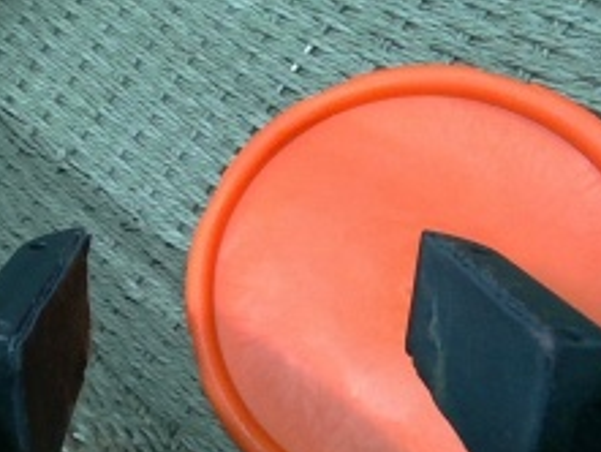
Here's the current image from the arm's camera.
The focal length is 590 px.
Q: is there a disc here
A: yes
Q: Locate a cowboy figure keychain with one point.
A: This image doesn't seem to have a cowboy figure keychain in it.
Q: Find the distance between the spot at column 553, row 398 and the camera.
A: 7.5 centimetres
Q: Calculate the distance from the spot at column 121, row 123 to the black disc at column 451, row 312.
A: No black disc in view, so I can't say.
